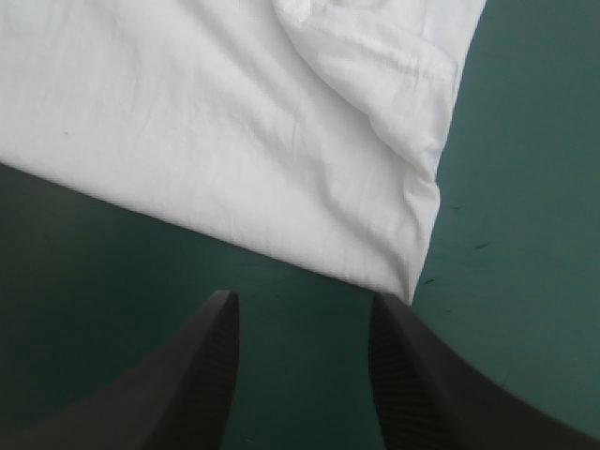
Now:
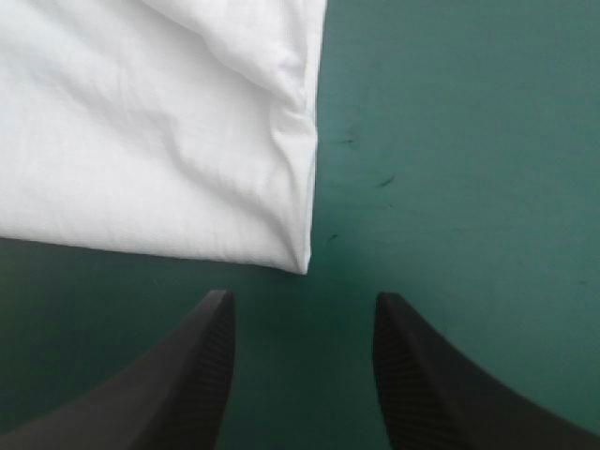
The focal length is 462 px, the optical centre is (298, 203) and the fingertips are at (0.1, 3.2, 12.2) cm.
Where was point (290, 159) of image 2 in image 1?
[417, 217]
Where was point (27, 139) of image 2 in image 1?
[218, 160]
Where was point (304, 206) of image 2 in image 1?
[423, 254]
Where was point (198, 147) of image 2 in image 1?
[343, 192]
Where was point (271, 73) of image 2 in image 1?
[417, 152]
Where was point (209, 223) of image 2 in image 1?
[341, 250]
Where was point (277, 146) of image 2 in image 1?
[409, 205]
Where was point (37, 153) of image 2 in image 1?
[224, 172]
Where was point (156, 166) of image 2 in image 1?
[308, 199]
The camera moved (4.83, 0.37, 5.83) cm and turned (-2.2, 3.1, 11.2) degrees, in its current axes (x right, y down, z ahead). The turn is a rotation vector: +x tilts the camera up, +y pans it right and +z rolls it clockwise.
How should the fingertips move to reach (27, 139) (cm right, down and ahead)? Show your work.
Same point in image 1: (218, 160)
Lens distortion: small
Without the rotation = (218, 160) rotated by (2.2, -3.1, -11.2) degrees = (183, 161)
Disparity in x = 183 - 27 = 156 px
Pixels from centre = 183 - 298 = -115 px
Depth = (focal length * move right - pixels from centre * move ahead) / disparity = (462 * 4.83 - (-115) * 5.83) / 156 = (2231.46 - (-670.45)) / 156 = 2901.91 / 156 = 18.6 cm
Right of the camera = (x - centre x) * depth / focal length = (27 - 298) * 18.6 / 462 = -10.9 cm
Down from the camera = (y - centre y) * depth / focal length = (139 - 203) * 18.6 / 462 = -2.6 cm
From the fingertips = (right, down, depth) - fingertips = (-10.9, -2.6, 18.6) - (0.1, 3.2, 12.2) = (-11.0, -5.8, 6.4) cm
Between the fingers? no
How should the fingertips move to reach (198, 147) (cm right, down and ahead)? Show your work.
Same point in image 1: (343, 192)
Lens distortion: small
Without the rotation = (343, 192) rotated by (2.2, -3.1, -11.2) degrees = (313, 168)
Disparity in x = 313 - 198 = 115 px
Pixels from centre = 313 - 298 = 15 px
Depth = (focal length * move right - pixels from centre * move ahead) / disparity = (462 * 4.83 - 15 * 5.83) / 115 = (2231.46 - 87.45) / 115 = 2144.01 / 115 = 18.6 cm
Right of the camera = (x - centre x) * depth / focal length = (198 - 298) * 18.6 / 462 = -4.0 cm
Down from the camera = (y - centre y) * depth / focal length = (147 - 203) * 18.6 / 462 = -2.3 cm
From the fingertips = (right, down, depth) - fingertips = (-4.0, -2.3, 18.6) - (0.1, 3.2, 12.2) = (-4.1, -5.5, 6.4) cm
Between the fingers? no
